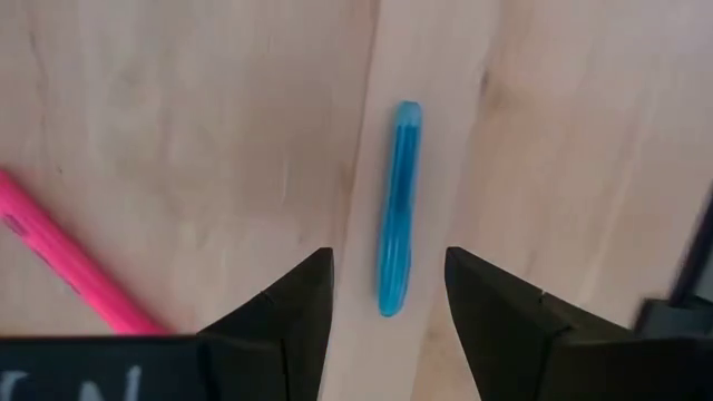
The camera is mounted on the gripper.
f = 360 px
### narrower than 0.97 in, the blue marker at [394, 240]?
Yes

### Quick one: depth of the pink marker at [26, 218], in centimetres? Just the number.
11.4

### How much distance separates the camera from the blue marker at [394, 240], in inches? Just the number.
5.8

